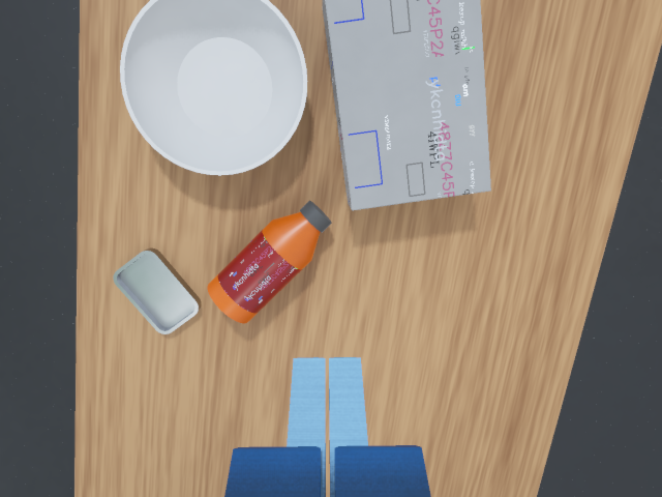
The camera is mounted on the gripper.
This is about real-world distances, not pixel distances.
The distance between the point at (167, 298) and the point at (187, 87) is 8.3 in.
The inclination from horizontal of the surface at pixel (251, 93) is 0°.
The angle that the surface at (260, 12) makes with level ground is 60°.
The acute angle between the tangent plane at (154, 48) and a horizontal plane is 51°.
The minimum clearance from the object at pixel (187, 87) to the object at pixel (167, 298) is 4.0 in.
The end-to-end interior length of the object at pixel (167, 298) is 3.0 in.
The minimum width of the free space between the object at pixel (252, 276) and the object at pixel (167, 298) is 1.1 in.
